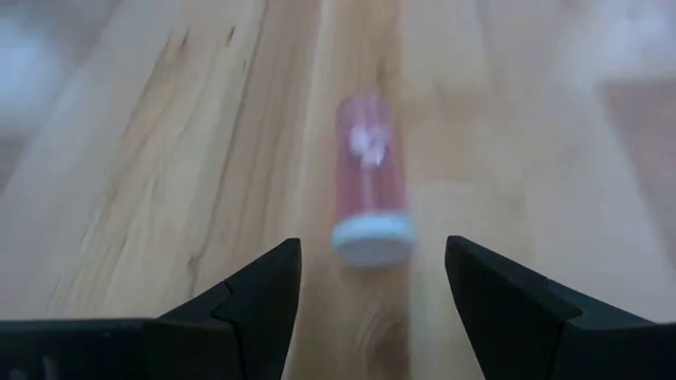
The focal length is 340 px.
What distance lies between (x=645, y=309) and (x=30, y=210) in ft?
0.761

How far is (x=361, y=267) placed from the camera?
0.396ft

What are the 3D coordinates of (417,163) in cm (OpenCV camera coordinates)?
(3.1, -1.2, 14.1)

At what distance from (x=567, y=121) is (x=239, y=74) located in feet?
0.510

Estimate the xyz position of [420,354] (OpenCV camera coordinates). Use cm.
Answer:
(2.5, 5.0, 10.6)

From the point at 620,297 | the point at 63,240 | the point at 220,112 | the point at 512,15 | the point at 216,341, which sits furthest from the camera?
the point at 512,15

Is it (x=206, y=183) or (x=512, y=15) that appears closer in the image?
(x=206, y=183)

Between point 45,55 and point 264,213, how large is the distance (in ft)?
0.576

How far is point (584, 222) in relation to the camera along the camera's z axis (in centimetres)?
12.3

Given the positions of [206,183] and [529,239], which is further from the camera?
[206,183]

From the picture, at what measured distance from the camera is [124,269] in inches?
4.98

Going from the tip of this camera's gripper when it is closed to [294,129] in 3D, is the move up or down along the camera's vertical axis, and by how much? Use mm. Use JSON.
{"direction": "up", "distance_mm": 48}

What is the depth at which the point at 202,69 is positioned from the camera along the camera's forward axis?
0.587 feet

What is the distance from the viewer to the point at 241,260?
0.125 metres

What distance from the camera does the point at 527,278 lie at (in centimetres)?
7.5

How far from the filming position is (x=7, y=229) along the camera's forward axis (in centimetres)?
13.9

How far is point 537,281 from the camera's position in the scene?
0.240ft

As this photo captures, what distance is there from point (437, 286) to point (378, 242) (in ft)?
0.095

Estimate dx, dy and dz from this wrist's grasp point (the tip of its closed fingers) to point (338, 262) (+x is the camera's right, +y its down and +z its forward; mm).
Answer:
(-11, 6, 13)

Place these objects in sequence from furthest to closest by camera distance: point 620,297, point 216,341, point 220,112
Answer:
point 220,112, point 620,297, point 216,341

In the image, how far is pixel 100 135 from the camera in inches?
6.32

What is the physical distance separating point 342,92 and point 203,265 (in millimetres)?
98

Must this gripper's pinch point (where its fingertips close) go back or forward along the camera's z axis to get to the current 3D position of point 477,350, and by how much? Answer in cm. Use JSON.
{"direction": "back", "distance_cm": 2.2}

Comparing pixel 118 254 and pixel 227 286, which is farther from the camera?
pixel 118 254

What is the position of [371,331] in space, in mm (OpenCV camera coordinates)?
(10, 45, 110)

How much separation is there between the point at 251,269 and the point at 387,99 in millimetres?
108

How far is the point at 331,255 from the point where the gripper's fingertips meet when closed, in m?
0.020
